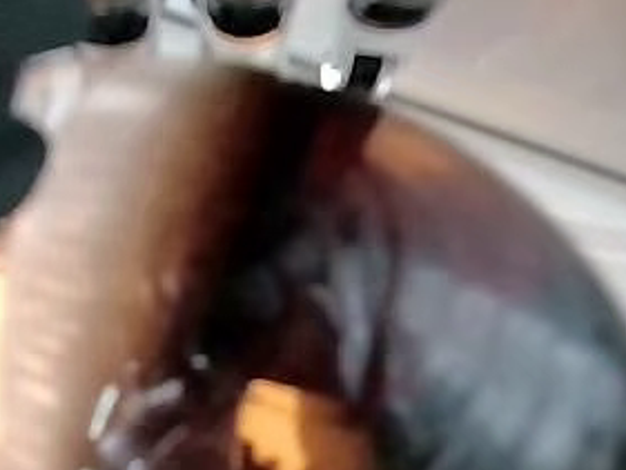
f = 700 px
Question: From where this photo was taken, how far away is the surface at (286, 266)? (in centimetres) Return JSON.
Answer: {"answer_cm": 9.2}

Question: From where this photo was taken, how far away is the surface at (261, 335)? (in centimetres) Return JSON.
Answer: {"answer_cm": 9.0}

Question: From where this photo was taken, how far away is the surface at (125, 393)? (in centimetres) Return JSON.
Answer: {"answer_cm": 8.9}

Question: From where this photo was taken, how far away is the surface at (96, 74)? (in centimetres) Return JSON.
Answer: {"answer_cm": 10.5}

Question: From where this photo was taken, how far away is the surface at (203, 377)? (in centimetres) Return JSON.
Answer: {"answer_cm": 8.9}

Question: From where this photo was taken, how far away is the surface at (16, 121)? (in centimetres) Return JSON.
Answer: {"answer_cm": 5.8}

